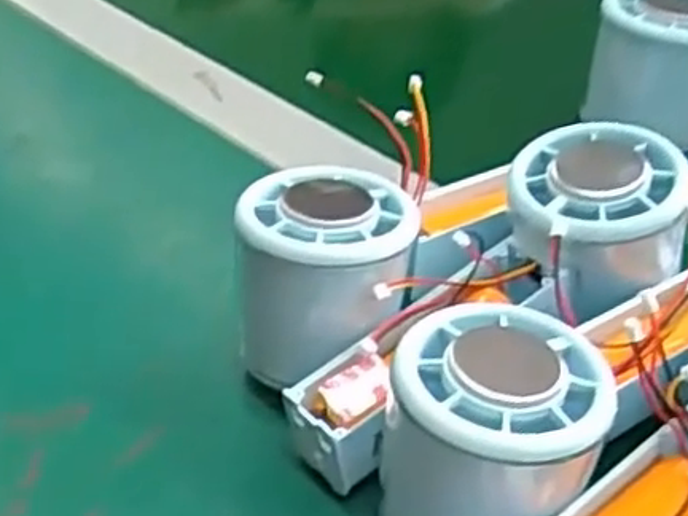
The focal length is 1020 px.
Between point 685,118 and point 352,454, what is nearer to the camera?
point 352,454

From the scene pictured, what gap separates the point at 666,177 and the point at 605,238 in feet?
0.10

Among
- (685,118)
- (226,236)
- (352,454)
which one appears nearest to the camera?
(352,454)

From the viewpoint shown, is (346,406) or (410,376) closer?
(410,376)

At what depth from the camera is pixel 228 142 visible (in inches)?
18.91

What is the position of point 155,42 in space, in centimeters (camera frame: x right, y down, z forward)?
(-9.9, -11.3, 53.6)

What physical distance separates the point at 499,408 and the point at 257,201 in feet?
0.36

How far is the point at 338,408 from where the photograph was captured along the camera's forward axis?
299mm

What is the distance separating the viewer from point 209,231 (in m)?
0.52

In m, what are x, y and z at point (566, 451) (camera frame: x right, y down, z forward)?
(0.053, 0.046, 0.244)

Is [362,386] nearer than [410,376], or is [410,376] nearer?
[410,376]

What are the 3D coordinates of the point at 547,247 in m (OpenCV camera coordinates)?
(0.063, -0.003, 0.318)

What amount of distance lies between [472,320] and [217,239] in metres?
0.26

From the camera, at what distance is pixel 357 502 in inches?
11.92

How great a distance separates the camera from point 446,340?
27.4 cm

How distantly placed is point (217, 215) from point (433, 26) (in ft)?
1.90

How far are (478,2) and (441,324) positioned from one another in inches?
30.56

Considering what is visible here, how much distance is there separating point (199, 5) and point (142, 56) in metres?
0.27

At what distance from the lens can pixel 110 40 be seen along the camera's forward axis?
21.31 inches

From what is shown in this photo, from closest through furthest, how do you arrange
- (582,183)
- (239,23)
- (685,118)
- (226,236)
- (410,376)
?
(410,376) < (582,183) < (685,118) < (226,236) < (239,23)

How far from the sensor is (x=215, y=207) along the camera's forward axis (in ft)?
1.66

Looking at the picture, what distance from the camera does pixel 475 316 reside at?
0.920ft

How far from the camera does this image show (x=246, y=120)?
18.85 inches
